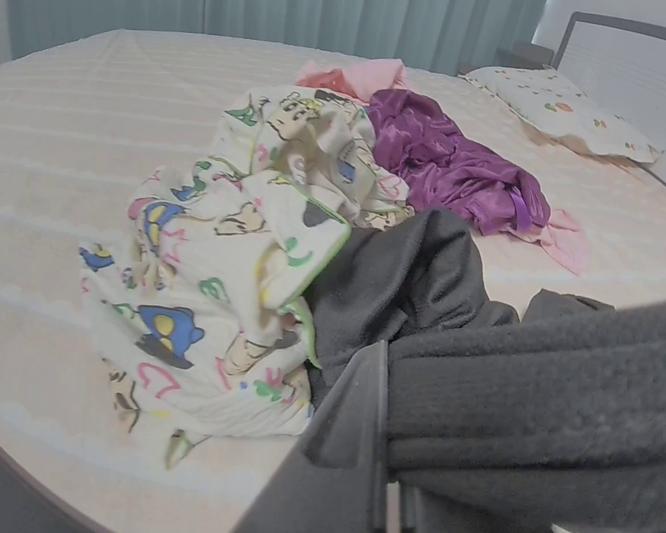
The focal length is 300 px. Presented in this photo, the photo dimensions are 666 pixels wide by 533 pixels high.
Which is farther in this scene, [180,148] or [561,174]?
[561,174]

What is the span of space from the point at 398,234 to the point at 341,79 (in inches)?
10.95

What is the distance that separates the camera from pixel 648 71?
448 mm

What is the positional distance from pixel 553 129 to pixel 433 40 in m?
1.021

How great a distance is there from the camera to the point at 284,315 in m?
0.140

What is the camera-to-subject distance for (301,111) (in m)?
0.166

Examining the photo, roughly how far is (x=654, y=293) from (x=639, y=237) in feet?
0.482

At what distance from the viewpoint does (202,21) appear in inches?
44.90

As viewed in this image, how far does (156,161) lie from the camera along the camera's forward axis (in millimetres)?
308

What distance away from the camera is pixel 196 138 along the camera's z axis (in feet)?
1.161

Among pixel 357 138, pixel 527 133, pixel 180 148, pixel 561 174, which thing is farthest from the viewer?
pixel 527 133

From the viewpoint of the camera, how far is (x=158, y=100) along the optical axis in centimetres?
42.2

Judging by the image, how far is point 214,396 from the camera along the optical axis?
0.148 metres

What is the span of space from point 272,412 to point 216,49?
97.3cm

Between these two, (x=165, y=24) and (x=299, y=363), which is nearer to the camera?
(x=299, y=363)

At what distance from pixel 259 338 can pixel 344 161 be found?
11.7cm

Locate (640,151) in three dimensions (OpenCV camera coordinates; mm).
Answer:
(829, -268, 505)

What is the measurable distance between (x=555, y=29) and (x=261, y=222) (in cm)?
164.4

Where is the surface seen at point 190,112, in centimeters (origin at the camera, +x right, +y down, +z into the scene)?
(-22.8, -22.2, 40.7)

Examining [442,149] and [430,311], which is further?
[442,149]

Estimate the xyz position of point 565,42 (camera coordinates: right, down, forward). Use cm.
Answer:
(96.0, -90.4, 77.4)

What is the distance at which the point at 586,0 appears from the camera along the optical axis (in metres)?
0.623

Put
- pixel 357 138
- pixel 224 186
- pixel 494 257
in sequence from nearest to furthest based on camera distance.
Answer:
1. pixel 224 186
2. pixel 357 138
3. pixel 494 257
